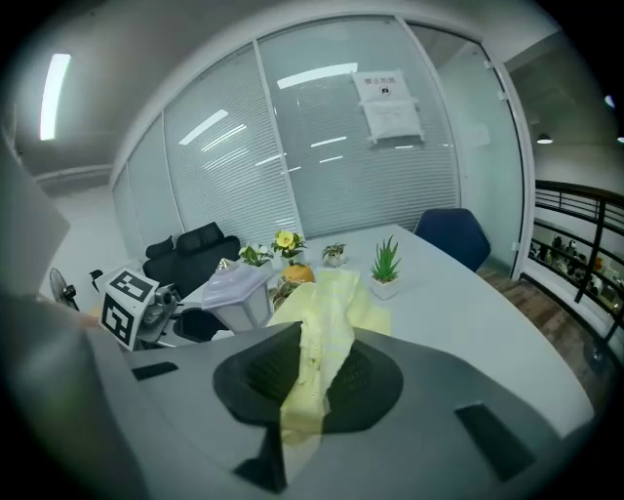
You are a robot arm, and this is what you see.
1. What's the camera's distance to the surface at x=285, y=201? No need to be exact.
Approximately 89 centimeters.
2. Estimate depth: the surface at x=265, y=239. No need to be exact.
Roughly 100 centimeters.
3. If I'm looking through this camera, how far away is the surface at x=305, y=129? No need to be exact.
It's about 73 centimeters away.
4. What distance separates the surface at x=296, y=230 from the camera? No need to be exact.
That's 95 centimeters.
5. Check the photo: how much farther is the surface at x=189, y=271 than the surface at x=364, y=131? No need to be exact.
Something like 19 centimeters.
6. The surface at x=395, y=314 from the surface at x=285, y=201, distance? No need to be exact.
Just about 84 centimeters.
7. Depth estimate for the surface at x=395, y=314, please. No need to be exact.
25 centimeters or so.
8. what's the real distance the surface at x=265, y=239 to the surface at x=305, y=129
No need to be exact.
75 centimeters or so.
